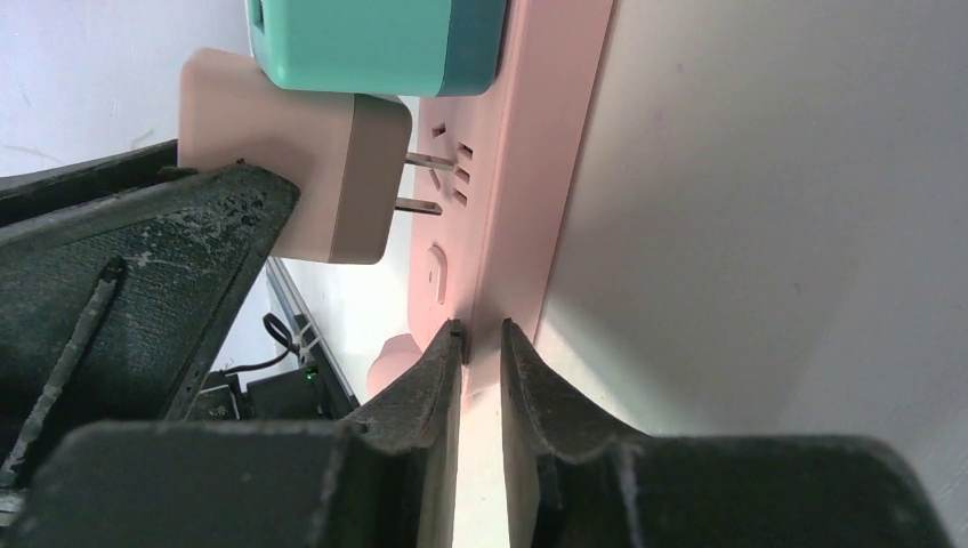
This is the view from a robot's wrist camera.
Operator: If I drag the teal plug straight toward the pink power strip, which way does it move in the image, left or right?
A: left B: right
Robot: B
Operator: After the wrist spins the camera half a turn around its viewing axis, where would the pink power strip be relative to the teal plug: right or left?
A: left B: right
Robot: A
